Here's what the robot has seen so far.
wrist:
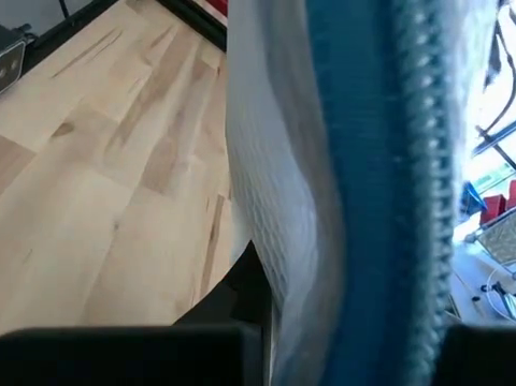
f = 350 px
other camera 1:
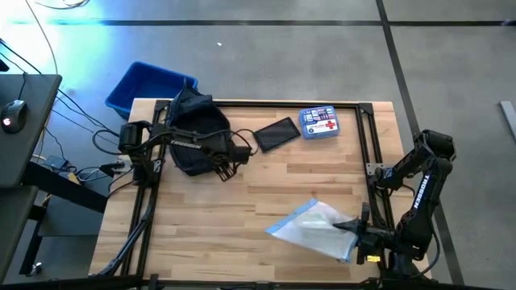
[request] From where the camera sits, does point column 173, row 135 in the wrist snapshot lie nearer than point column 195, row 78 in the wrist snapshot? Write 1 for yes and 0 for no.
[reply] 1
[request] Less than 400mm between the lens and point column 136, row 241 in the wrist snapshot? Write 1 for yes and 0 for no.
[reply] 1
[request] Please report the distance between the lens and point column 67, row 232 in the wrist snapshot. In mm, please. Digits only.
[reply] 277
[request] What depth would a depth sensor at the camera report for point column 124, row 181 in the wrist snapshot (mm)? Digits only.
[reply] 342
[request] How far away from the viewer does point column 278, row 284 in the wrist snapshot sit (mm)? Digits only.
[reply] 73
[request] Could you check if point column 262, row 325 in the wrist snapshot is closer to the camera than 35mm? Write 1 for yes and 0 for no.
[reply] 0
